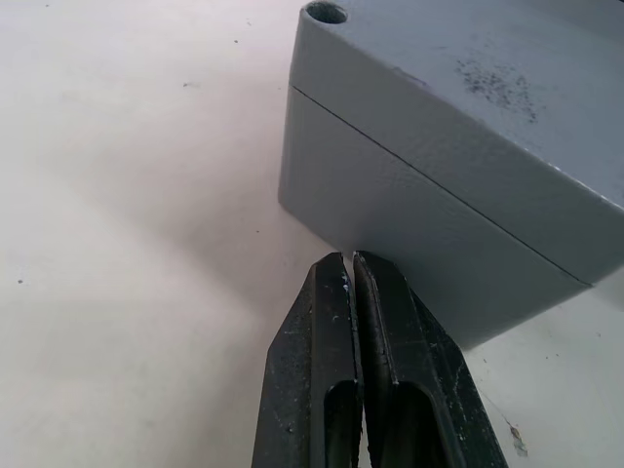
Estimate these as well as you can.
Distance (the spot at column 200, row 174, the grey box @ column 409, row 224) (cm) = 7
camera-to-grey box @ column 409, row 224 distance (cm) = 8
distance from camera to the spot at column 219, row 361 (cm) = 9
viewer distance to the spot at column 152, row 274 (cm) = 10
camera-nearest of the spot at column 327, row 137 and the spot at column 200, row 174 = spot at column 327, row 137
